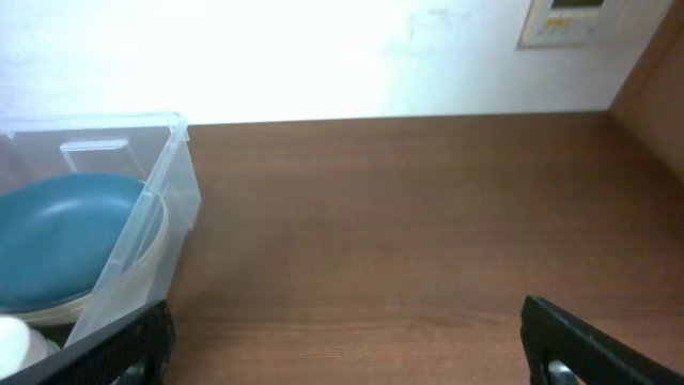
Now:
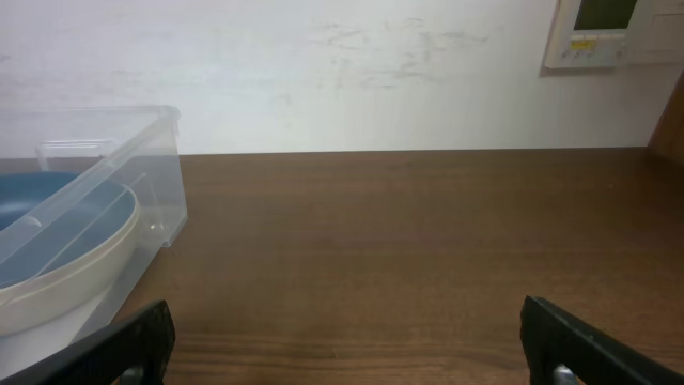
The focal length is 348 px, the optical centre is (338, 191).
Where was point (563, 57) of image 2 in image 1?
[539, 33]
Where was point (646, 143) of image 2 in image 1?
[607, 107]
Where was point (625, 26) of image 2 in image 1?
[599, 4]
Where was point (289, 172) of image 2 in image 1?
[284, 145]
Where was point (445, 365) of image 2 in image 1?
[407, 324]
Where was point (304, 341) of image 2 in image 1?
[308, 309]
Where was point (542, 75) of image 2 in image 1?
[518, 48]
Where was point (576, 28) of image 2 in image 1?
[554, 6]
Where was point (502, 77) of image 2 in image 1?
[482, 51]
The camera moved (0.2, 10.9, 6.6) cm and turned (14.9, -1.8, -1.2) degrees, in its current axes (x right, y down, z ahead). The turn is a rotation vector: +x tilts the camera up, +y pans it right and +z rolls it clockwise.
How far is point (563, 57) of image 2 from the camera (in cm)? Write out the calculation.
In image 1: (539, 33)
Lens distortion: small
With the camera's turn undone = (539, 33) rotated by (-14.9, 1.8, 1.2) degrees = (540, 135)
Parallax in y = 135 - 57 = 78 px
Pixels from centre = 135 - 191 = -56 px
Depth = (focal length * move down - pixels from centre * move ahead) / parallax = (348 * 10.9 - (-56) * 6.6) / 78 = (3793.2 - (-369.6)) / 78 = 4162.8 / 78 = 53.4 cm
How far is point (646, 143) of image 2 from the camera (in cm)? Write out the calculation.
In image 1: (607, 107)
Lens distortion: small
With the camera's turn undone = (607, 107) rotated by (-14.9, 1.8, 1.2) degrees = (618, 204)
Parallax in y = 204 - 143 = 61 px
Pixels from centre = 204 - 191 = 13 px
Depth = (focal length * move down - pixels from centre * move ahead) / parallax = (348 * 10.9 - 13 * 6.6) / 61 = (3793.2 - 85.8) / 61 = 3707.4 / 61 = 60.8 cm
